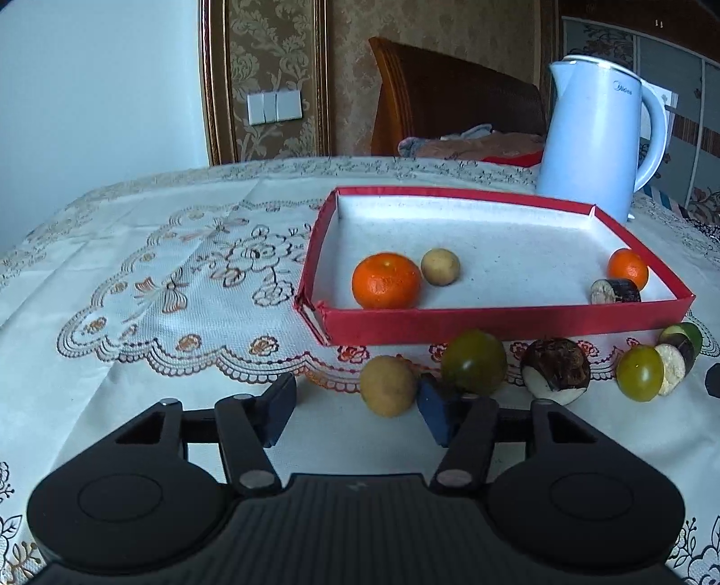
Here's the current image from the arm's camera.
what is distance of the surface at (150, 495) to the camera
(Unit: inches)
About 1.9 inches from the camera.
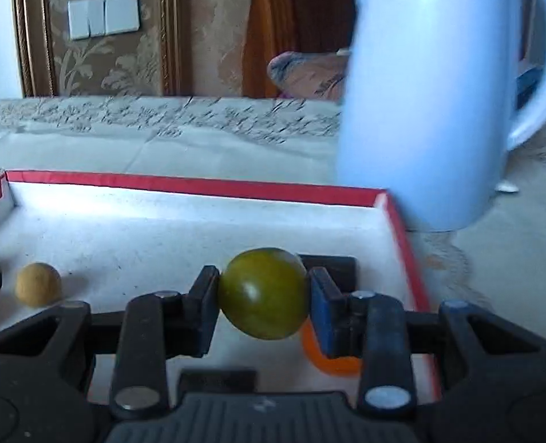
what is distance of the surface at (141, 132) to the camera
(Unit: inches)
About 18.4 inches from the camera.
